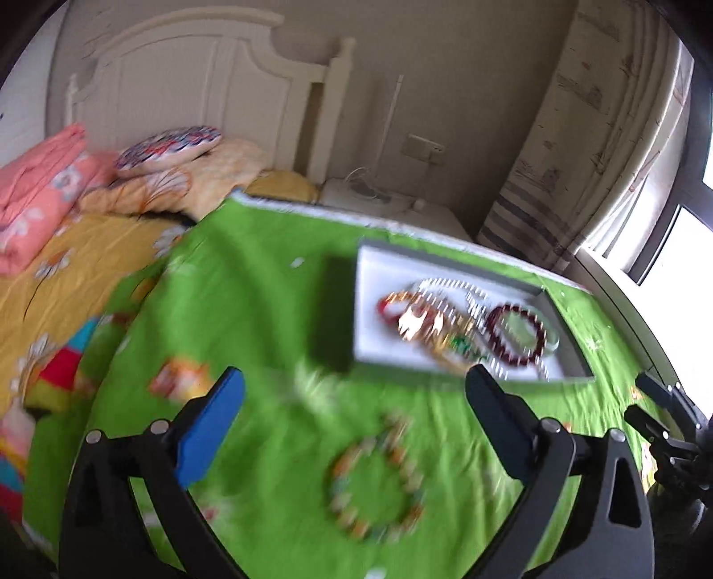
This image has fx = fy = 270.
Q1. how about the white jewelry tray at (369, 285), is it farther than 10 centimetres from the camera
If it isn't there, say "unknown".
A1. yes

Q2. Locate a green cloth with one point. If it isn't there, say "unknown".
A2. (250, 311)

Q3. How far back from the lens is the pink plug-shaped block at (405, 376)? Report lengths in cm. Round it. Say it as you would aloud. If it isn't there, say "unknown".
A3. unknown

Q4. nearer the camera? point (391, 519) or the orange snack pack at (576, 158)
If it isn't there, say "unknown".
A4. unknown

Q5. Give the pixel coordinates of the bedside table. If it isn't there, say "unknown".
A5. (401, 209)

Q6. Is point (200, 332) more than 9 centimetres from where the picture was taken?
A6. yes

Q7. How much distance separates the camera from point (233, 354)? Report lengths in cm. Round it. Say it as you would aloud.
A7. nineteen centimetres

